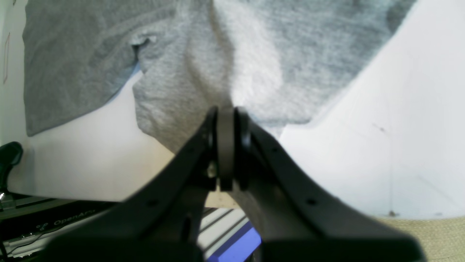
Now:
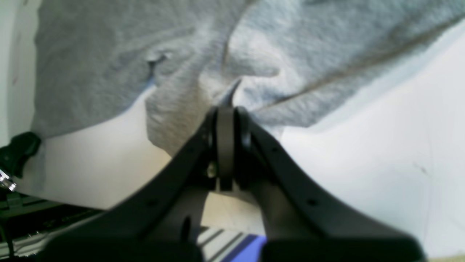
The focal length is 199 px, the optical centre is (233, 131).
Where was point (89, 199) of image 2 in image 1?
[83, 193]
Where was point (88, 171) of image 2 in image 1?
[82, 165]
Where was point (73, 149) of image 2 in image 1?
[67, 144]
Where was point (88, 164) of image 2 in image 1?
[82, 158]
